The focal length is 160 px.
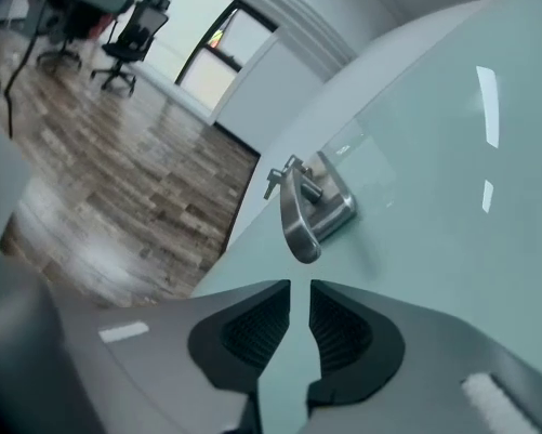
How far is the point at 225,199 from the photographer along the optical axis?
1.560m

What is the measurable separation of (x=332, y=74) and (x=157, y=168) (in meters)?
2.299

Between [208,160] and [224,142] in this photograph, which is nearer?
[208,160]

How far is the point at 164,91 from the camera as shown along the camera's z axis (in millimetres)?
1830

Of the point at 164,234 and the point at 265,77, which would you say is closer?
the point at 164,234

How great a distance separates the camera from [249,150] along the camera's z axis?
2.379 meters

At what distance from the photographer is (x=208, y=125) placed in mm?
2131

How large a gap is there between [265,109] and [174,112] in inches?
48.00

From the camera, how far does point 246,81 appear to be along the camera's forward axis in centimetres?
176.4

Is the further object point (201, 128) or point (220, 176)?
point (201, 128)

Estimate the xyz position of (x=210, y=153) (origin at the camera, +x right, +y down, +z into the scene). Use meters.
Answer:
(-0.729, -0.731, 1.815)

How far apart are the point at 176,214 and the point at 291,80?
205.8cm

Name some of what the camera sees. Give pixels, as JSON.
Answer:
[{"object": "handle", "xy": [301, 219]}, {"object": "office chair", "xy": [131, 40]}]

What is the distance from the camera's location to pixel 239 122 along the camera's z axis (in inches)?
83.75

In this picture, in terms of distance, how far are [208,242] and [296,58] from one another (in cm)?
232.9

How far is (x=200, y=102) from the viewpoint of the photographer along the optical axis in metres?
2.078

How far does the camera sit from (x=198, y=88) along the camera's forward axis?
195.6cm

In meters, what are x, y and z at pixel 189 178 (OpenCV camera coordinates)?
(-0.748, -0.340, 1.425)
